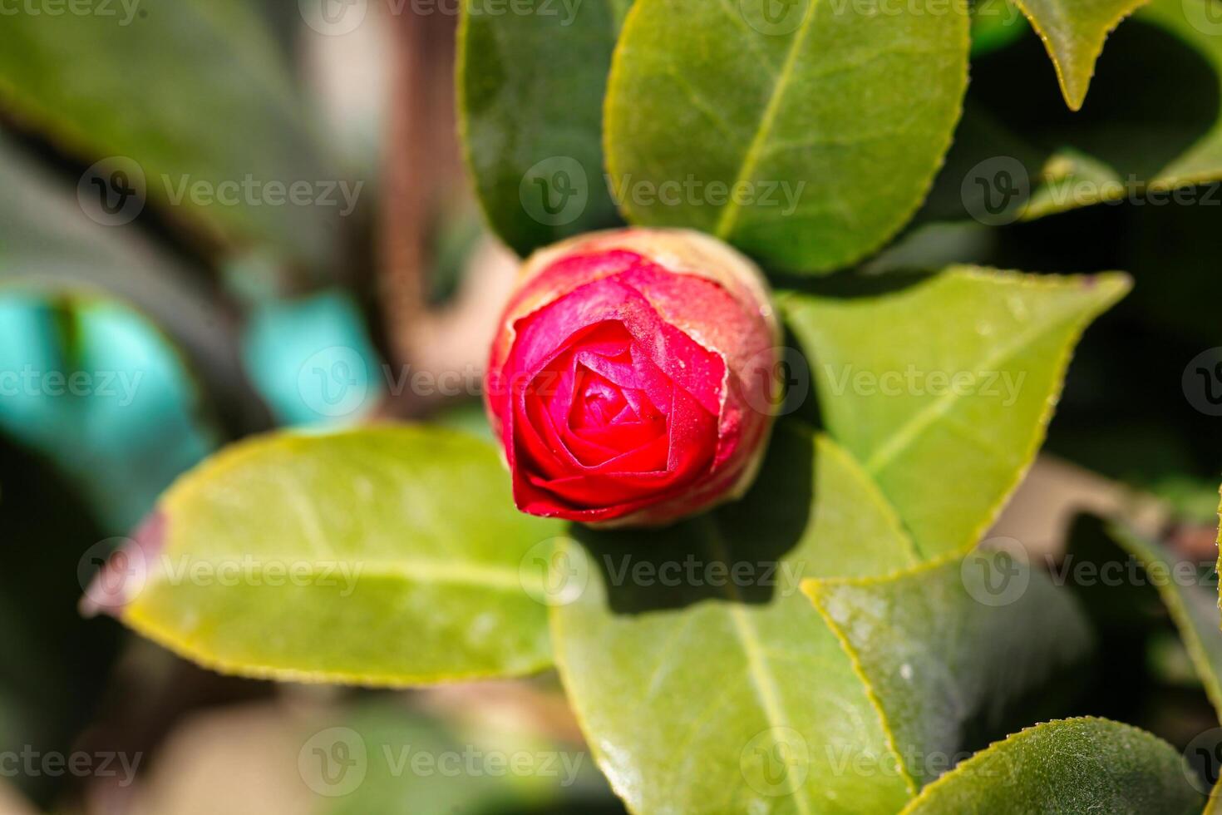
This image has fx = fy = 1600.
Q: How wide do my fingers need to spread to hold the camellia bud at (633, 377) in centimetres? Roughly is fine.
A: 3
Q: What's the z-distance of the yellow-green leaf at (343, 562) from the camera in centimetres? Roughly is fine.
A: 21
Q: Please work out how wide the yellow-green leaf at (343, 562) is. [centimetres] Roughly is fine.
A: 3
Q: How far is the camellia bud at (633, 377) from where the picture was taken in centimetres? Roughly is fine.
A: 17
